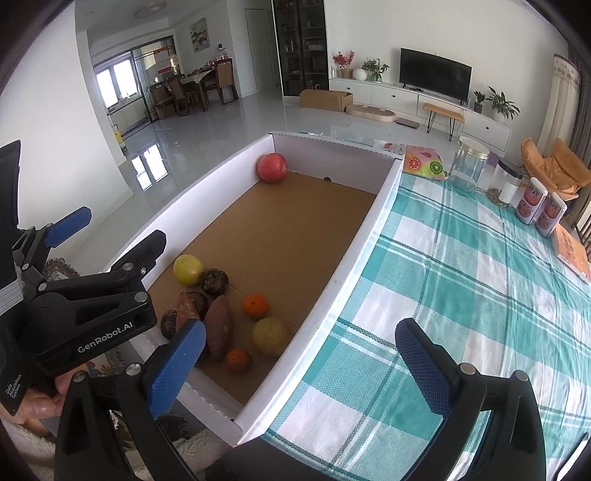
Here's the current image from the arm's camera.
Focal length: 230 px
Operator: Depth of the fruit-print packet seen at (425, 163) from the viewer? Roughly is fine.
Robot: Around 19 inches.
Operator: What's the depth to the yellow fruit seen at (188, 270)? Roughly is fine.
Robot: Its depth is about 12 inches.
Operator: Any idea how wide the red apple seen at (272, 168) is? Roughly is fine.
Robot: I'd say 3 inches.
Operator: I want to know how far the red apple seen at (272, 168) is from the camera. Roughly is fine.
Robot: The depth is 18 inches.
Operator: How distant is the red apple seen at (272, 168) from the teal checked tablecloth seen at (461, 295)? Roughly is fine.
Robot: approx 17 inches
